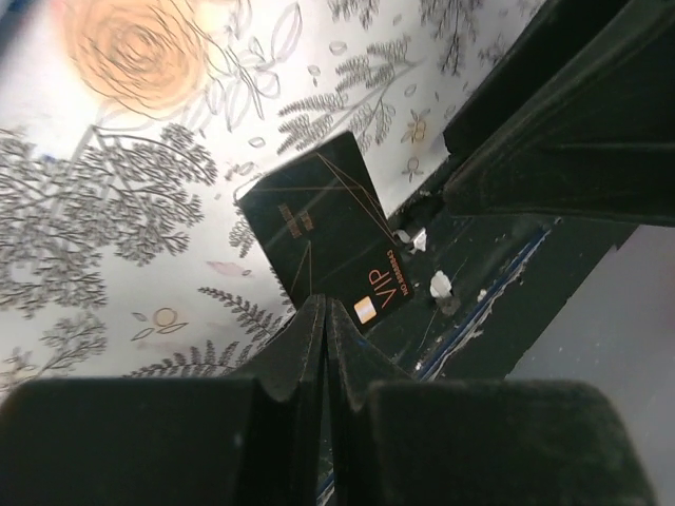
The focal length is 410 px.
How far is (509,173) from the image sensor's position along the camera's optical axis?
127mm

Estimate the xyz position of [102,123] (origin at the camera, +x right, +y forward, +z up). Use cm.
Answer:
(-7.1, 12.7, 4.1)

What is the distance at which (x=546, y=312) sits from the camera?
0.825ft

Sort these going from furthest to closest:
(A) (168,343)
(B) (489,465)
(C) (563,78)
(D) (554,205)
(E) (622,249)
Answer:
(E) (622,249) → (A) (168,343) → (D) (554,205) → (C) (563,78) → (B) (489,465)

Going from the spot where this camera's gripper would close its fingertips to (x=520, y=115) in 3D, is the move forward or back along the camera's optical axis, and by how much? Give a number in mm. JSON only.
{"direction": "back", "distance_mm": 32}

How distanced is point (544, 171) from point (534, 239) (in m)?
0.121

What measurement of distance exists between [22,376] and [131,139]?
0.280ft

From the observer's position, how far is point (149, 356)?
151 millimetres

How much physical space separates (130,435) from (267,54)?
0.142 metres

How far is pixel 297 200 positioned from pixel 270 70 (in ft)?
0.158

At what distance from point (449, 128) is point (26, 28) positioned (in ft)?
0.471

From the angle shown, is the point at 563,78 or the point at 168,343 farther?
the point at 168,343

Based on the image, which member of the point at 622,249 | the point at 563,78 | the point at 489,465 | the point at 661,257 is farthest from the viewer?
the point at 661,257

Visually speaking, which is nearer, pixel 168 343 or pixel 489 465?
pixel 489 465

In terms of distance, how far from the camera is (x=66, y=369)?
139 millimetres

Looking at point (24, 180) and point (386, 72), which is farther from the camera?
point (386, 72)

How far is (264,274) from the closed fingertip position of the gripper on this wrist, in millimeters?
30

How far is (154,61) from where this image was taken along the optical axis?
0.425ft

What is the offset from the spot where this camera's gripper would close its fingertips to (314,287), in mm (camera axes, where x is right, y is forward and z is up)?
(-4, 26, 5)

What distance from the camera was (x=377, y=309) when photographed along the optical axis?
0.194 m

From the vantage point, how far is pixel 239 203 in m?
0.153

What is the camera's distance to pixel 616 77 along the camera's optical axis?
102 mm

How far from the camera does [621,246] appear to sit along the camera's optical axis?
0.891 ft

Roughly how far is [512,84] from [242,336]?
140 millimetres

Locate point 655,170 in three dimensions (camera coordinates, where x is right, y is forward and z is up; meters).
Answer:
(0.093, 0.116, 0.024)

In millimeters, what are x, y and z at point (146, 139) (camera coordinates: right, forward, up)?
(-60, 134, 38)

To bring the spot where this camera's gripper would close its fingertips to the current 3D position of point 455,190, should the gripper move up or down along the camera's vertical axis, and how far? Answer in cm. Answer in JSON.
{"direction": "up", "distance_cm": 4.0}
